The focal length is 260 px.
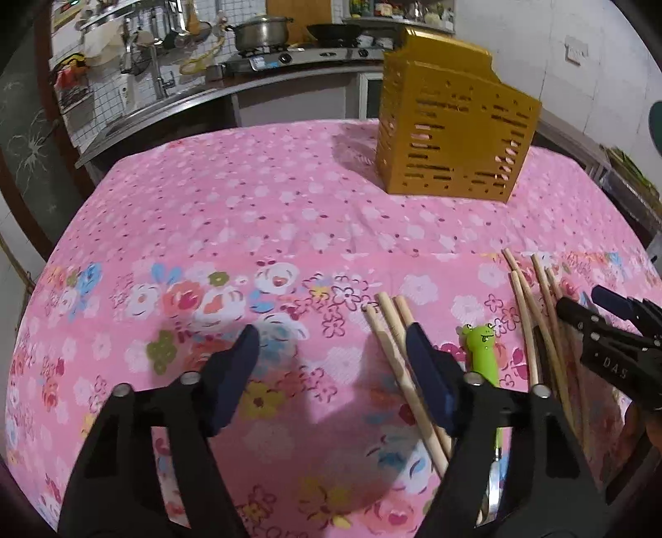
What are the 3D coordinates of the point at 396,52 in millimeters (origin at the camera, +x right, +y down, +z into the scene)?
(66, -210, 183)

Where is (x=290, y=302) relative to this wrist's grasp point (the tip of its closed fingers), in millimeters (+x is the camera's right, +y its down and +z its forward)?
(-25, -10, 30)

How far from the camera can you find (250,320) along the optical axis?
0.499ft

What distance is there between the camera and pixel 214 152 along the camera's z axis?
306 mm

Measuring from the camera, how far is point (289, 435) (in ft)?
0.359

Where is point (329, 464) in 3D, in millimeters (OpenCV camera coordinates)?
(-1, 101, 99)

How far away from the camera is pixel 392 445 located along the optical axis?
0.105 meters

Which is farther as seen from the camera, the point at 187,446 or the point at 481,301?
the point at 481,301

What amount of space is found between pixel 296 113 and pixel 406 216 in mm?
988

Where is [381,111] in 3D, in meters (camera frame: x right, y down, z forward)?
(0.053, -0.159, 0.229)

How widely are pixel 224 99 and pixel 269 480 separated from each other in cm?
103.6

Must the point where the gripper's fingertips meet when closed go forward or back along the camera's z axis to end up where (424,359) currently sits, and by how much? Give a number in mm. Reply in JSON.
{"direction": "back", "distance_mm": 41}

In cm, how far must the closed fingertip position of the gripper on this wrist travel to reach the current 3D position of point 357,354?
2.4

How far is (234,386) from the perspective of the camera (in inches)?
3.18

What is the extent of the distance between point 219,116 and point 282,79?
282 mm

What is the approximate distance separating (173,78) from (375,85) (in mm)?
981

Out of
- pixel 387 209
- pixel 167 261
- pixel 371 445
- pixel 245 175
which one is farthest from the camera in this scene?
pixel 245 175

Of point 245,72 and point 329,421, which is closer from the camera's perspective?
point 329,421

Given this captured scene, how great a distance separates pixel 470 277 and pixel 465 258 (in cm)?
1.9

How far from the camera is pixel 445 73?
0.143 metres

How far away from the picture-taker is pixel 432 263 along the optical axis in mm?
181

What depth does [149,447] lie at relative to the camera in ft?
0.165

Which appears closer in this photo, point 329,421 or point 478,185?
point 329,421

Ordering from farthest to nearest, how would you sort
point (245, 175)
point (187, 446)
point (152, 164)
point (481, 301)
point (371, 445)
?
point (152, 164)
point (245, 175)
point (481, 301)
point (371, 445)
point (187, 446)

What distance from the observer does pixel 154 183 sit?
26.4 cm

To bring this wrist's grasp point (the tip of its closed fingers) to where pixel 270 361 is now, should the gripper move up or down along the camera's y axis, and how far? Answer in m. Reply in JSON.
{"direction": "down", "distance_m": 0.021}

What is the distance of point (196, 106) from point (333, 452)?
3.386 ft
